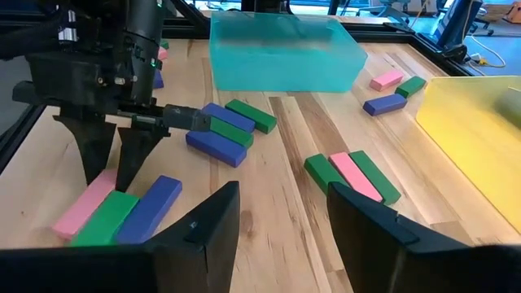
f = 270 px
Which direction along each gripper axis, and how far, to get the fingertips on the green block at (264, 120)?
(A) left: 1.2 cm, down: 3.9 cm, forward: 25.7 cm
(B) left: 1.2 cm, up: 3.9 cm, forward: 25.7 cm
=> A
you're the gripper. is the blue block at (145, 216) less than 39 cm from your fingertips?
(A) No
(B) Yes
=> B
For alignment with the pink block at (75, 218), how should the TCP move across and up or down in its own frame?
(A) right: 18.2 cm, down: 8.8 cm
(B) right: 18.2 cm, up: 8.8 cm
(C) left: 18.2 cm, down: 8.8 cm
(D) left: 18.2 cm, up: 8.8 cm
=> C
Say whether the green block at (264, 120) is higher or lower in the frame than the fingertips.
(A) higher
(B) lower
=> A
